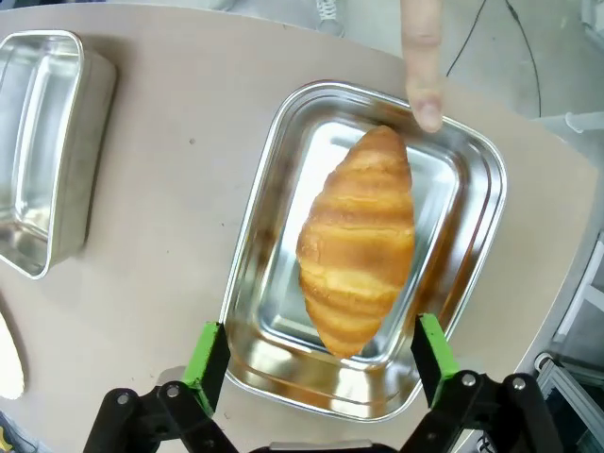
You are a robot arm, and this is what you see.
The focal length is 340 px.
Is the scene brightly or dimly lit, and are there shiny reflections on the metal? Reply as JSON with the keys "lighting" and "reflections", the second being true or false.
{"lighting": "bright", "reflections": true}

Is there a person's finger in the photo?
Yes, a finger reaches in from the top of the photo.

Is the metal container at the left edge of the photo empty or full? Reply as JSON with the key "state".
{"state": "empty"}

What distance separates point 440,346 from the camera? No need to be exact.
11cm, roughly.

